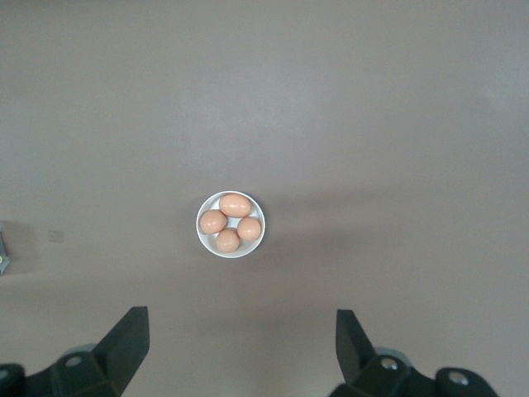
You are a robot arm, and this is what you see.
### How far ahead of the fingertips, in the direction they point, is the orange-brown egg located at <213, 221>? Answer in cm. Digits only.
38.9

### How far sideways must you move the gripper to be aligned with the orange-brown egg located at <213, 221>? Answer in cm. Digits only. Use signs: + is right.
-7.7

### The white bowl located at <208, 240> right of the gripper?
no

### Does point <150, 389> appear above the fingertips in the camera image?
no

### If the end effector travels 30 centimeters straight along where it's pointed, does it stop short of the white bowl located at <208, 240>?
yes

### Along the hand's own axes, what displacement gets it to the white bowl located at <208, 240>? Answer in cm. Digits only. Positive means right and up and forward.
(-8.8, -5.9, 40.1)

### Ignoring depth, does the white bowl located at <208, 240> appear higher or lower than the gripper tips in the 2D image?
higher

